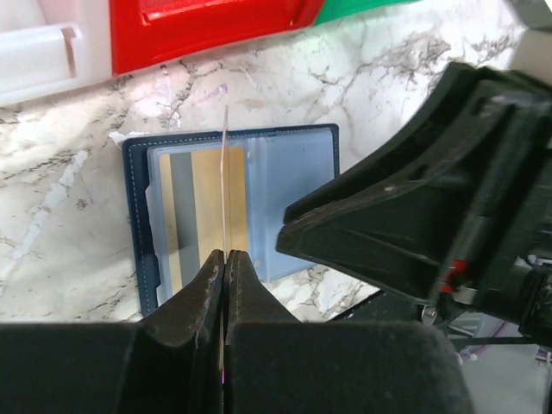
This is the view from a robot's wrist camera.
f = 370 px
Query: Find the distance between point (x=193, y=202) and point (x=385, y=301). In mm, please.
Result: Roughly 234 millimetres.
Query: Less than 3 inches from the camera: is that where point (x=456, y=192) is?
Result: nope
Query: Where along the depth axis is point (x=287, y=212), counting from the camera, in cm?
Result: 21.7 centimetres or so.
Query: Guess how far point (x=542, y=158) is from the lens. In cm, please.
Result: Roughly 14.4 centimetres.
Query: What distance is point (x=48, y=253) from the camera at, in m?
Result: Depth: 0.175 metres.
